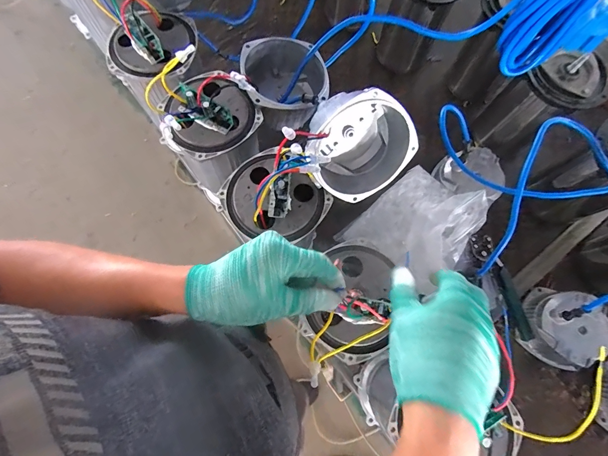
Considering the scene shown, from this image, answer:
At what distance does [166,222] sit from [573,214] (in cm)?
154.5

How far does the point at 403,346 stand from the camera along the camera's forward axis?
26.9cm

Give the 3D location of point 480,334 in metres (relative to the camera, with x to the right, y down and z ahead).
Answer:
(0.142, 0.086, 0.264)

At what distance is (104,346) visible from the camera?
23.3cm

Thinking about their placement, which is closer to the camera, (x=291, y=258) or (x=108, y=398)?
(x=108, y=398)

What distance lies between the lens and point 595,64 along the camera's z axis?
1.818 feet

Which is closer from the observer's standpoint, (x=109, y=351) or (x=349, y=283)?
(x=109, y=351)

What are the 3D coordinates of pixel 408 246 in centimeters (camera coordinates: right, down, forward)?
(18.7, 3.3, 58.6)

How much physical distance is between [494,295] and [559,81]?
376mm

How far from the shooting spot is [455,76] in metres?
0.76

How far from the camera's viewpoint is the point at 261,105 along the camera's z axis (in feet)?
1.59

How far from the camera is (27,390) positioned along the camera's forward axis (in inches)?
6.81

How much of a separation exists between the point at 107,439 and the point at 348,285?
286 millimetres

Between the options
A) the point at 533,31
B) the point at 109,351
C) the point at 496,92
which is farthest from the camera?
the point at 496,92

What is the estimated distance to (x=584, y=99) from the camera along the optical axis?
1.774 ft

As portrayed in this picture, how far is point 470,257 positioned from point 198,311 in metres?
0.49

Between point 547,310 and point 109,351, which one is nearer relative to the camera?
point 109,351

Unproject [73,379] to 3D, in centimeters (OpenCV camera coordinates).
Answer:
(-13.6, 9.0, 19.3)

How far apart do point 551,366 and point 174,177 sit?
155.6cm

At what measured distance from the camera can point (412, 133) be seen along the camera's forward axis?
1.385 feet

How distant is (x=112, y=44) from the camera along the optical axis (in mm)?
507

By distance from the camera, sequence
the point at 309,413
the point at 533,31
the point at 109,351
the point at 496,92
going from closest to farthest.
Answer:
the point at 109,351 < the point at 533,31 < the point at 496,92 < the point at 309,413

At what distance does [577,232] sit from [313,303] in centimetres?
67.8
